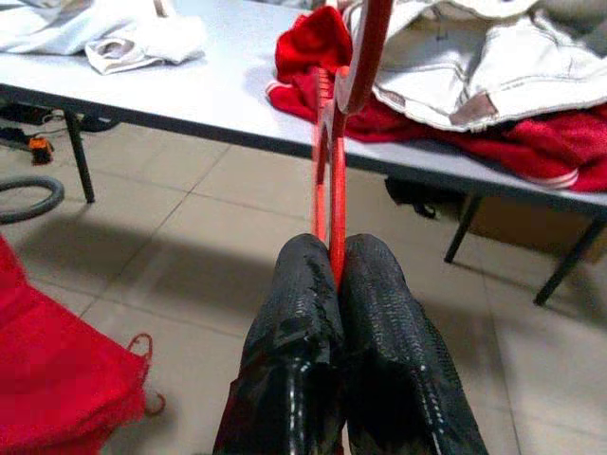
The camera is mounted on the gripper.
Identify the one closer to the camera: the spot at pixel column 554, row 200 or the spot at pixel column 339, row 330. the spot at pixel column 339, row 330
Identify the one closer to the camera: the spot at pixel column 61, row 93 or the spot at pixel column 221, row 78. the spot at pixel column 61, row 93
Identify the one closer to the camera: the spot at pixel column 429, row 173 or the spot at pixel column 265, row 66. the spot at pixel column 429, row 173
